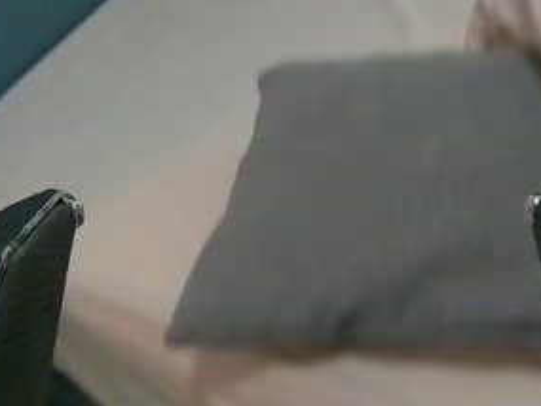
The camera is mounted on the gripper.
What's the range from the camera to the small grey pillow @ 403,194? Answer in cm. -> The small grey pillow @ 403,194 sits about 51.2 centimeters away.
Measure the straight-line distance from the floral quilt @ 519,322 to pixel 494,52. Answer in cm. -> I can't tell, because I don't see any floral quilt.
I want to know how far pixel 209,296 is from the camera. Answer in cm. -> Approximately 54.8 centimeters.
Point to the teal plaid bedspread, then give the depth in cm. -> I don't see any teal plaid bedspread in this image.
